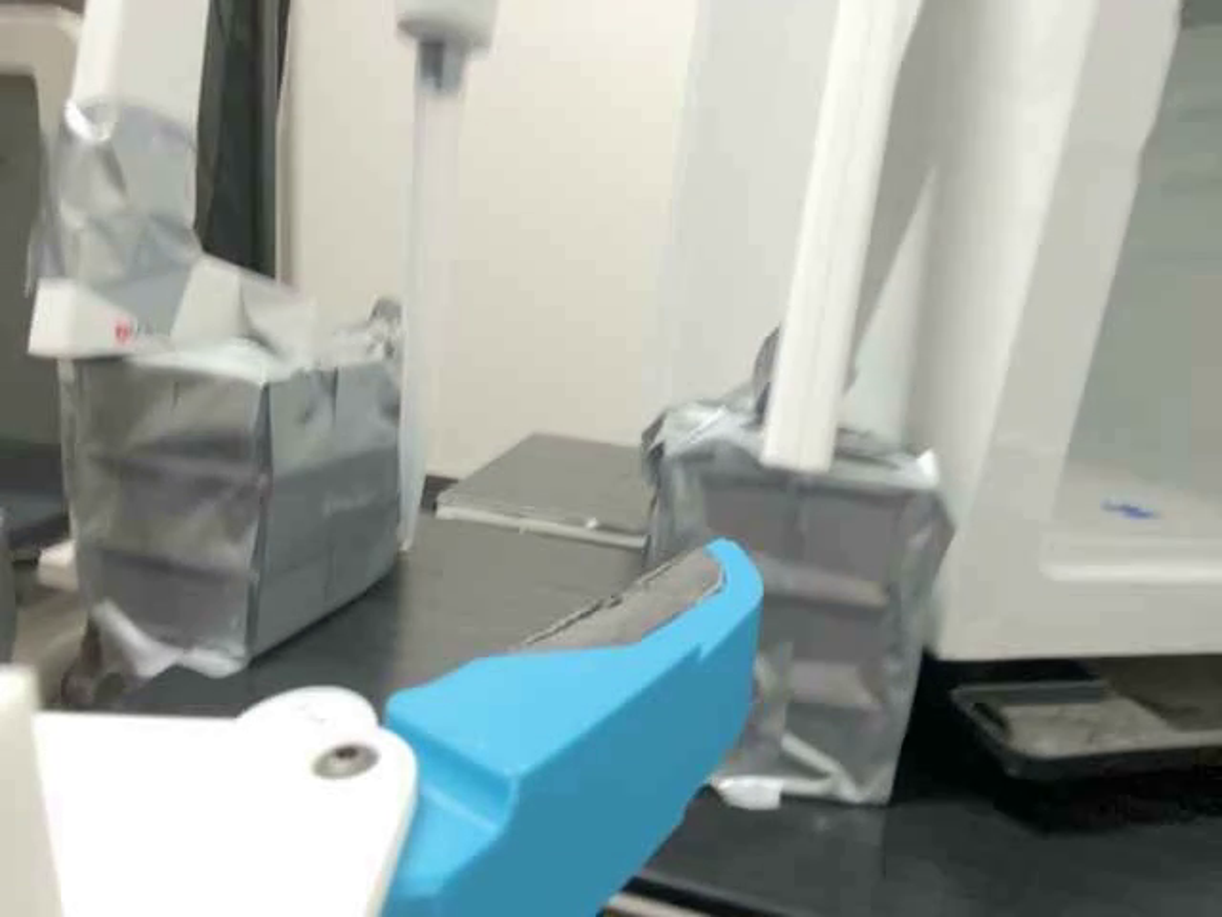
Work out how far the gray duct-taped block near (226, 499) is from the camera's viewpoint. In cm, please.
31.1
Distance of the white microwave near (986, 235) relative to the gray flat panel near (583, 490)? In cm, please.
38.0
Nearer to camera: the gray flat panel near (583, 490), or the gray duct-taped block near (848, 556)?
gray duct-taped block
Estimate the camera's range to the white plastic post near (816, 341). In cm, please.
24.9
